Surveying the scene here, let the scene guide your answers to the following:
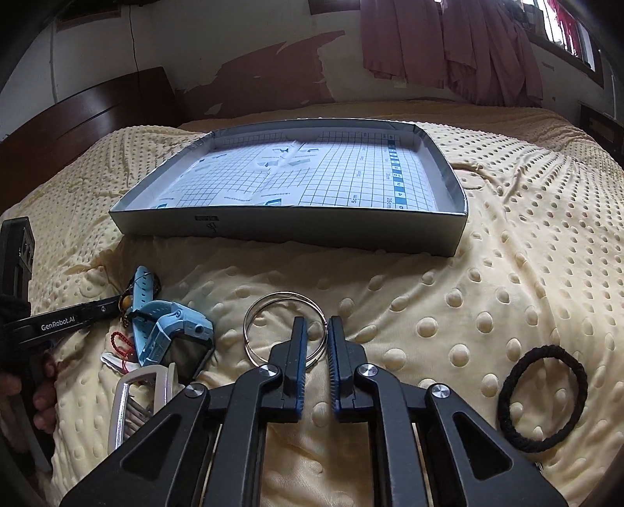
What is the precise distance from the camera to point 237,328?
0.121 metres

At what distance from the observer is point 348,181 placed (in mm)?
221

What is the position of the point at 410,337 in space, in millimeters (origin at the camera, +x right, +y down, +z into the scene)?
(44, 33, 99)

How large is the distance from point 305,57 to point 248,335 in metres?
1.203

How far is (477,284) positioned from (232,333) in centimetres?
13.5

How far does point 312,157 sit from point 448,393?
282 millimetres

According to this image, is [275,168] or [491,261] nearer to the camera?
[491,261]

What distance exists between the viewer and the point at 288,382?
77 millimetres

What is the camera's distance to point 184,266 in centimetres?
17.1

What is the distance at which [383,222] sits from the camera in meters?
0.135

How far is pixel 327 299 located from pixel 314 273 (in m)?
0.021

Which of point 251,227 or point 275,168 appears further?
point 275,168

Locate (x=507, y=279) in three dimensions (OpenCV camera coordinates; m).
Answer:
(0.113, 0.010, 0.105)

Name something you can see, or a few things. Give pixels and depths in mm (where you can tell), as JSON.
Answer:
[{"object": "black hair tie", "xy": [545, 348]}, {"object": "tray", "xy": [293, 230], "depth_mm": 154}, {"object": "rings", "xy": [284, 295]}]

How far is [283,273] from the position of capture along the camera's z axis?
0.142 m

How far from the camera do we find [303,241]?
0.158 m

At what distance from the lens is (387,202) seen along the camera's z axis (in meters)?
0.190

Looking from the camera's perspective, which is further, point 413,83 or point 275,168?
point 413,83
